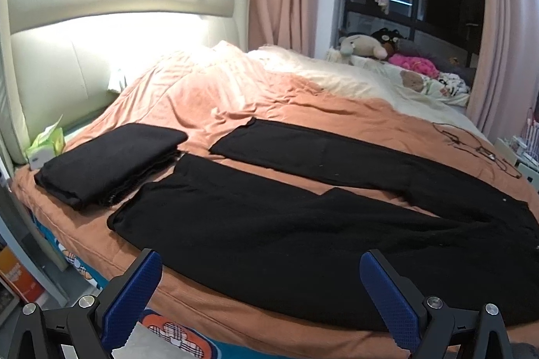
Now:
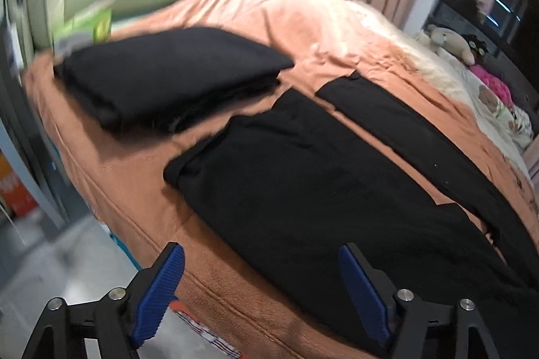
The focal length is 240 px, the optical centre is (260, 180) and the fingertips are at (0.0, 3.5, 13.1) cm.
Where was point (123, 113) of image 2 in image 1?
[82, 198]
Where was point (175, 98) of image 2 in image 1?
[107, 183]
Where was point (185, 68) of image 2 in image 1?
[112, 164]
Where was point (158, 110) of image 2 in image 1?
[99, 193]
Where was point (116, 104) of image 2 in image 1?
[77, 194]
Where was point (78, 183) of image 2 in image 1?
[66, 243]
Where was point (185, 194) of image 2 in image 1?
[118, 232]
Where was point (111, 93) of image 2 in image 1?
[73, 188]
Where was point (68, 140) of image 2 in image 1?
[56, 221]
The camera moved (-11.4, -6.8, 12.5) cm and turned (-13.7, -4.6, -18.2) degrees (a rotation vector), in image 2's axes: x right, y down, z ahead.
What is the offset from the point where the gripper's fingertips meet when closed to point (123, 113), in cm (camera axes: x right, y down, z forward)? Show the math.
Same point in image 1: (82, 198)
Lens distortion: too large to triangulate
Depth by eye ≈ 16.8 cm
Right of the camera ≈ -11.2 cm
Down from the camera ≈ -5.6 cm
Offset = (right, down, depth) - fingertips = (-11.2, -5.6, 16.8) - (0.0, 3.5, 13.1) = (-11.2, -9.1, 3.7) cm
Between the fingers? no
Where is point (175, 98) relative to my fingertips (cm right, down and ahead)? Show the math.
Same point in image 1: (107, 183)
Lens distortion: too large to triangulate
Depth by eye ≈ 20.2 cm
Right of the camera ≈ -7.9 cm
Down from the camera ≈ -7.6 cm
Offset = (right, down, depth) - fingertips = (-7.9, -7.6, 20.2) - (0.0, 3.5, 13.1) = (-7.9, -11.1, 7.1) cm
Between the fingers? no
